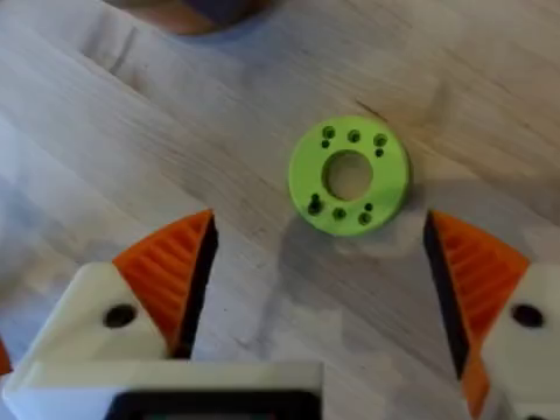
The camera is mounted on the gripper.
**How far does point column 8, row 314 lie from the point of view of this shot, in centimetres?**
41.3 cm

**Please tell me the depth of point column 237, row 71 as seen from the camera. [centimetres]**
35.3 cm

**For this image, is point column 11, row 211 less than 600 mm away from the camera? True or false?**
true

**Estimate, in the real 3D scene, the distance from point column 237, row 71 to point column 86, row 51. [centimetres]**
14.6 cm

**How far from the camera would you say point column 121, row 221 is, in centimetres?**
38.2 cm

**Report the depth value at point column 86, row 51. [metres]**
0.394 m

